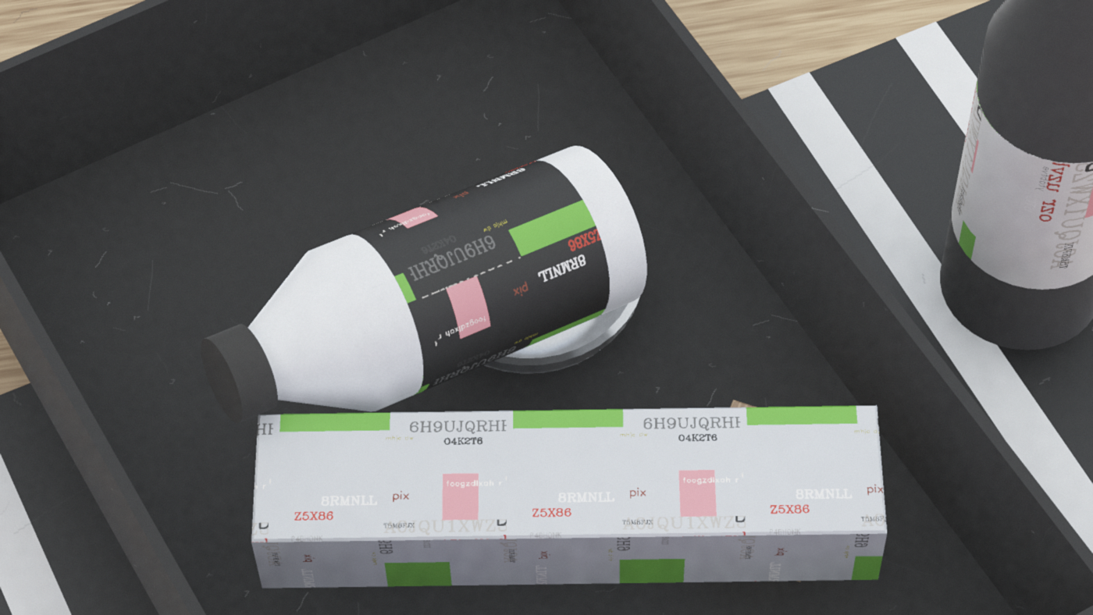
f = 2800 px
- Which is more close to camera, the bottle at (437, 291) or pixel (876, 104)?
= bottle at (437, 291)
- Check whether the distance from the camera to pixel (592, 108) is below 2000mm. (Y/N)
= Y
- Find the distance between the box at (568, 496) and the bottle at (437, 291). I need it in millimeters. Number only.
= 81
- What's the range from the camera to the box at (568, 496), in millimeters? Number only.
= 907
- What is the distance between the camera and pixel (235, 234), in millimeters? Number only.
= 1056
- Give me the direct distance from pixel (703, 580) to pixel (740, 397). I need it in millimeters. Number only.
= 106
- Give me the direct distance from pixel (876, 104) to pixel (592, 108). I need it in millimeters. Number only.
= 111
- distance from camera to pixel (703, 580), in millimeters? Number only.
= 928
